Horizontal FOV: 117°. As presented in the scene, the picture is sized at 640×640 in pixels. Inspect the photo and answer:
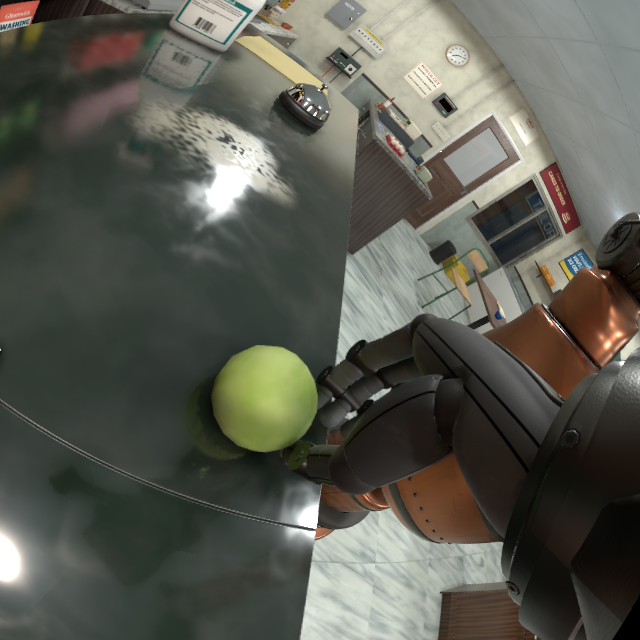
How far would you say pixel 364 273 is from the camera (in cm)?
267.5

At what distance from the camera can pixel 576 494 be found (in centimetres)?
2.8

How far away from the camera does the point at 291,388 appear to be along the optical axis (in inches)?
4.73

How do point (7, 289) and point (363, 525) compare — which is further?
point (363, 525)

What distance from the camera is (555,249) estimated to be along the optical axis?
14.002 ft

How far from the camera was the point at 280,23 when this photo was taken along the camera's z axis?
8.211 ft

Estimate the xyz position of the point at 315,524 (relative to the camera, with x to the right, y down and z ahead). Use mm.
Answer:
(-2, 108, 141)

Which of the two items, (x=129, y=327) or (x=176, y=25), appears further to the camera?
(x=176, y=25)

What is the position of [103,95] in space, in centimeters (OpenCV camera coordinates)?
(-16.7, -17.4, 15.6)

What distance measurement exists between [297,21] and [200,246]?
4.159m

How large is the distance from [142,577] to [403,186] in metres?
2.413

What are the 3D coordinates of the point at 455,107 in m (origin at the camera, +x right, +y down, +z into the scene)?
(1.686, -2.644, 3.015)

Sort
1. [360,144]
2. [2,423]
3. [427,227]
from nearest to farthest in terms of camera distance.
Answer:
[2,423], [360,144], [427,227]

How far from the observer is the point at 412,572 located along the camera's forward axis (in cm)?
148.3

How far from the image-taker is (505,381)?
0.064 metres

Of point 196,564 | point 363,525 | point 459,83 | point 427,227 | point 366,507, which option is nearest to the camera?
point 196,564

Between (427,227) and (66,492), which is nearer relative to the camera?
(66,492)

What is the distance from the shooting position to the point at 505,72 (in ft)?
8.256

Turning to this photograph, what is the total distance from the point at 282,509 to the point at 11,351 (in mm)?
140

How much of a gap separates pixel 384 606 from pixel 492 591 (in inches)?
30.71

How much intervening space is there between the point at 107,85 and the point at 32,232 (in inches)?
6.60

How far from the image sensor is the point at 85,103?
0.465 feet

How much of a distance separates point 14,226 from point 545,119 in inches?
179.12
